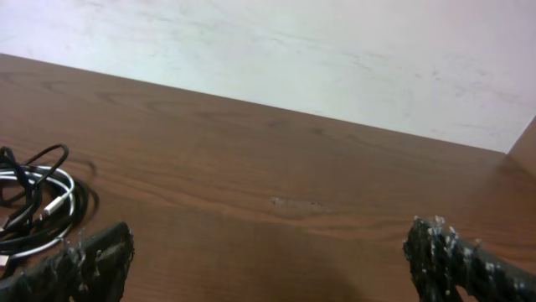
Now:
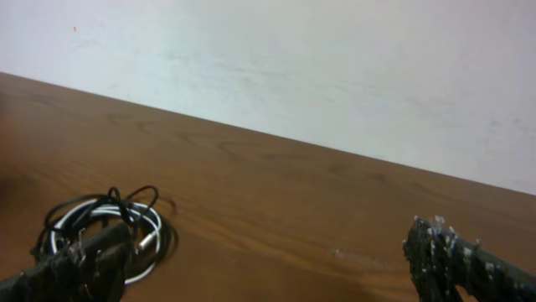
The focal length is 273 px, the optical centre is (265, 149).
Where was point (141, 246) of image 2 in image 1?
[47, 210]
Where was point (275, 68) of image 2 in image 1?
[206, 18]
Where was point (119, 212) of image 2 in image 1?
[15, 176]
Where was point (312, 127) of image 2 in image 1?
[250, 85]
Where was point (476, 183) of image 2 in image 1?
[403, 133]
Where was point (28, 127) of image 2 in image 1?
out of view
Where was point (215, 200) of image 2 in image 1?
[144, 159]
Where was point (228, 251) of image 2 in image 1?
[159, 208]
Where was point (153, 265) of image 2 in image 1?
[67, 230]
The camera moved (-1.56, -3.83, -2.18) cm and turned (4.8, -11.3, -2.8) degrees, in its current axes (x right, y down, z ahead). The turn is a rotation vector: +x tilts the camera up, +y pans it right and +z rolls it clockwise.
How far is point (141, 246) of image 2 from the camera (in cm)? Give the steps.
Same point in image 1: (47, 210)
Lens distortion: small
Without the rotation = (47, 210) rotated by (-4.8, 11.3, 2.8) degrees = (118, 217)
Shift in y = 217 - 246 = -29 px
Pixels from centre = 217 - 149 = 68 px
Depth = (focal length * move down - pixels from centre * move ahead) / shift = (273 * (-3.83) - 68 * (-2.18)) / (-29) = (-1045.59 - (-148.24)) / (-29) = -897.35 / (-29) = 30.9 cm
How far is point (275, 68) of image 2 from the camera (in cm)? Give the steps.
Same point in image 1: (206, 18)
Lens distortion: small
Without the rotation = (206, 18) rotated by (-4.8, 11.3, 2.8) degrees = (267, 46)
Shift in y = 46 - 68 = -22 px
Pixels from centre = 46 - 149 = -103 px
Depth = (focal length * move down - pixels from centre * move ahead) / shift = (273 * (-3.83) - (-103) * (-2.18)) / (-22) = (-1045.59 - 224.54) / (-22) = -1270.13 / (-22) = 57.7 cm
